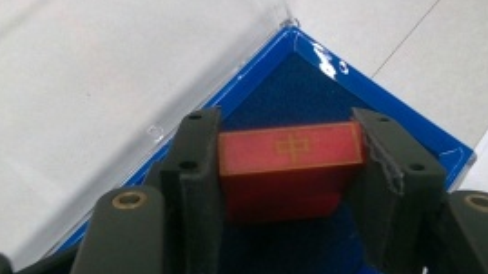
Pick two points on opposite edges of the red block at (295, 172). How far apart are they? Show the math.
Physical size ≈ 3.4 cm
Opposite edges: (222, 178), (359, 167)
Apparent size = sqrt((359 - 222)^2 + (178 - 167)^2) = 137 px
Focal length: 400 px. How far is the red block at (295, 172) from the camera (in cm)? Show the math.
Depth = focal length * physical size / apparent size = 400 * 3.4 / 137 = 9.9 cm
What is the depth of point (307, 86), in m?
0.145
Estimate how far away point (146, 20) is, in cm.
17.0
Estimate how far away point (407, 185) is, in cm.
7.8
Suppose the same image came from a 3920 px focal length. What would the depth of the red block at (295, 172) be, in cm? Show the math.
Depth = focal length * physical size / apparent size = 3920 * 3.4 / 137 = 97.3 cm
